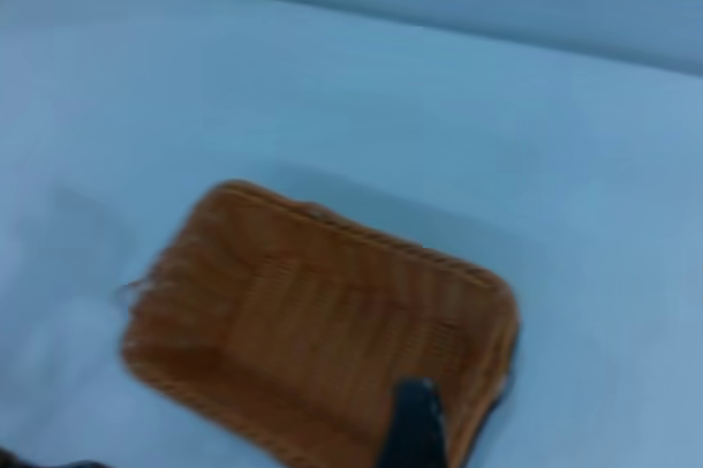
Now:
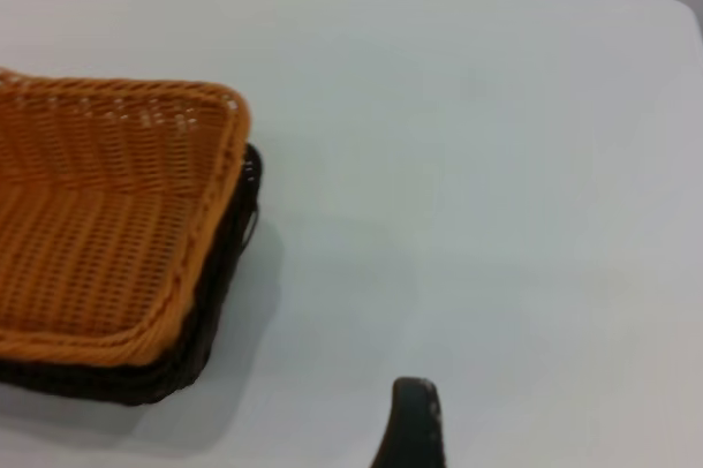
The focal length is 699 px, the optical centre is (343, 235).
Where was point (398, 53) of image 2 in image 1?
[677, 173]
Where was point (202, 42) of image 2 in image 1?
[482, 126]
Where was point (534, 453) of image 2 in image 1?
out of view
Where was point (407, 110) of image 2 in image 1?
[672, 245]
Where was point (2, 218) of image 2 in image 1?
[304, 304]
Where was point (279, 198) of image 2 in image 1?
[527, 317]
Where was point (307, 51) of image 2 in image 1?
[582, 154]
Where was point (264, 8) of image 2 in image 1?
[548, 94]
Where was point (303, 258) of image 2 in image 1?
[539, 386]
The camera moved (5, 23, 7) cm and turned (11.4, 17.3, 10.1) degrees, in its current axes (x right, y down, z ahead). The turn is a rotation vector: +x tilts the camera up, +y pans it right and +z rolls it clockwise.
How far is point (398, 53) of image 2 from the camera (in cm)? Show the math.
Same point in image 1: (677, 173)
Lens distortion: small
With the camera's turn undone = (677, 173) rotated by (-11.4, -17.3, -10.1) degrees = (441, 277)
Disparity in y = 277 - 53 = 224 px
Pixels from centre = 277 - 235 = 42 px
Depth = (focal length · move down - pixels from centre · move ahead) / disparity = (699 · 23 - 42 · 7) / 224 = (16077 - 294) / 224 = 15783 / 224 = 70.5 cm
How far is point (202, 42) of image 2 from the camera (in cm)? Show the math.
Same point in image 1: (482, 126)
Lens distortion: small
With the camera's turn undone = (482, 126) rotated by (-11.4, -17.3, -10.1) degrees = (260, 263)
Disparity in y = 263 - 42 = 221 px
Pixels from centre = 263 - 235 = 28 px
Depth = (focal length · move down - pixels from centre · move ahead) / disparity = (699 · 23 - 28 · 7) / 221 = (16077 - 196) / 221 = 15881 / 221 = 71.9 cm
